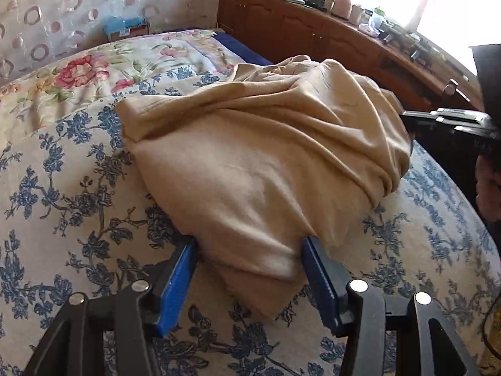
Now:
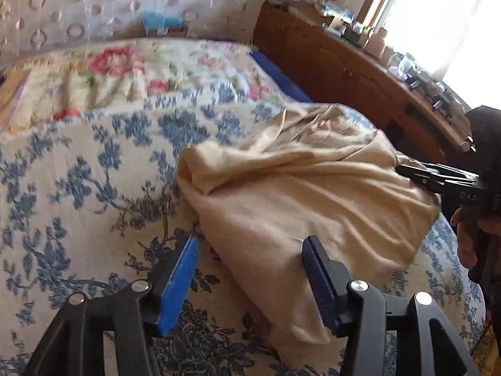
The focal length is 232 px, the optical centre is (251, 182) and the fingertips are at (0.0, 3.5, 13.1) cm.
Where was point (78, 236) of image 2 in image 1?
[29, 244]
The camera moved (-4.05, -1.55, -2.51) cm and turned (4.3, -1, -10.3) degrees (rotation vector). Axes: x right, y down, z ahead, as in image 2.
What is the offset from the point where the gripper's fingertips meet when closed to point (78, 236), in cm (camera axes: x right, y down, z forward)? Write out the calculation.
Match in image 1: (29, 244)
Lens distortion: too large to triangulate
Estimated depth ≈ 12.6 cm
Right of the camera ≈ -12.1 cm
Down from the camera ≈ 3.9 cm
Offset = (right, down, depth) − fingertips = (-12.1, 3.9, 12.6) − (0.0, 3.5, 13.1) = (-12.1, 0.4, -0.5) cm
Between the fingers? no
